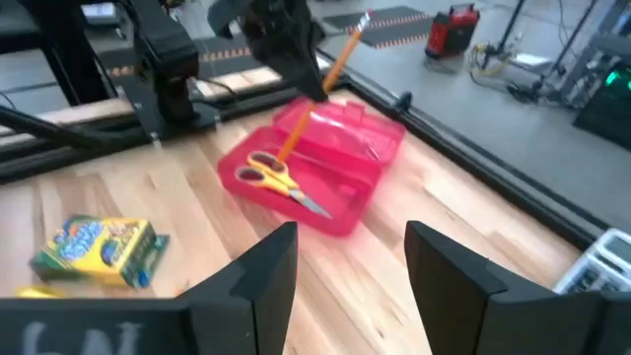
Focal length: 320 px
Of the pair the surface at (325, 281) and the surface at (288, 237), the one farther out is the surface at (325, 281).
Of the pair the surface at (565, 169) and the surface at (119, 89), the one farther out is the surface at (565, 169).
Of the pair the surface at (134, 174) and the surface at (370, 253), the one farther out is the surface at (134, 174).
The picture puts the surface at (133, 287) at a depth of 351 mm.
